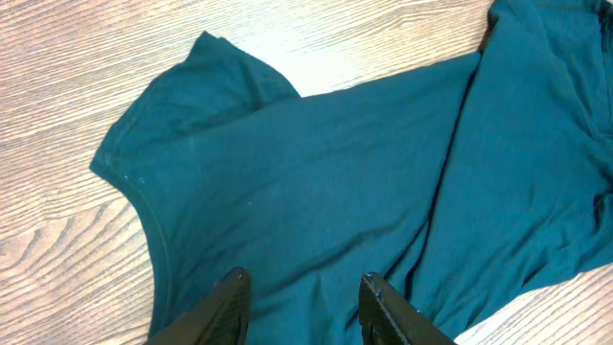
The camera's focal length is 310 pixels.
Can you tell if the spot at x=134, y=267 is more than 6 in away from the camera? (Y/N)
Y
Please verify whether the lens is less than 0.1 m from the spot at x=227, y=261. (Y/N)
N
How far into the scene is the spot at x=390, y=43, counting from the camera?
372 mm
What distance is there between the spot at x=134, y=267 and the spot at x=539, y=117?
500 mm
